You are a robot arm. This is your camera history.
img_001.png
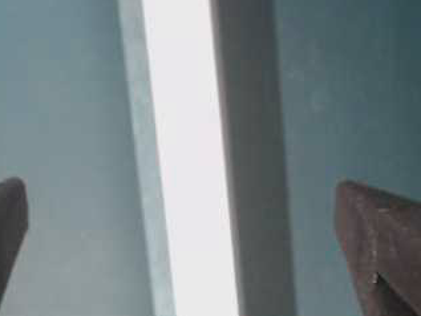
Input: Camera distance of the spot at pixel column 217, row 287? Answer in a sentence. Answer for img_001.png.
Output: I'd say 237 mm.
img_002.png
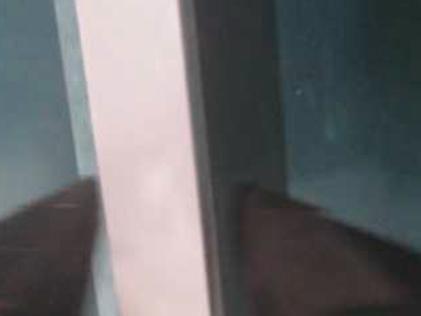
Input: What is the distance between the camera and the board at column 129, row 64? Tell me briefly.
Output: Depth: 119 mm.
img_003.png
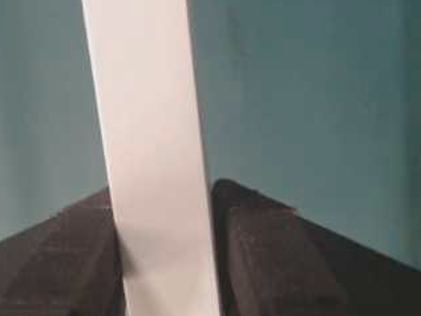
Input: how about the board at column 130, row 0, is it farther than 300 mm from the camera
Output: no
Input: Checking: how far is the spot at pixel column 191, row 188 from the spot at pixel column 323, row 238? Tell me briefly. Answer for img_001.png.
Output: Approximately 38 mm.
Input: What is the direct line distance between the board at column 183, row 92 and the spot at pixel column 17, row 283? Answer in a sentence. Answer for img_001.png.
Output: It comes to 73 mm.
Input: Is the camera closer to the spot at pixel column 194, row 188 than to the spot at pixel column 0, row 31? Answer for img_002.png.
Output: yes
